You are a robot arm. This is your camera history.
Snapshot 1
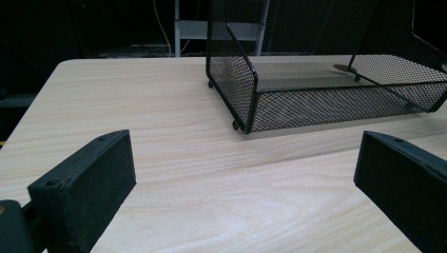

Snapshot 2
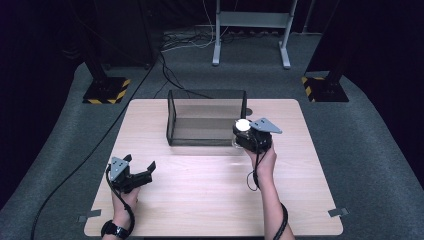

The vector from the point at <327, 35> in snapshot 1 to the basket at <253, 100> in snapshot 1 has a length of 27.8 cm.
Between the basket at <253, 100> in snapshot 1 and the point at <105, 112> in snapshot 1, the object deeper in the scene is the point at <105, 112> in snapshot 1.
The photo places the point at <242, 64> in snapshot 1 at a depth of 23.3 cm.
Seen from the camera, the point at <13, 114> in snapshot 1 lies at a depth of 119.6 cm.
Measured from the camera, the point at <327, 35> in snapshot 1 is 40.6 cm away.
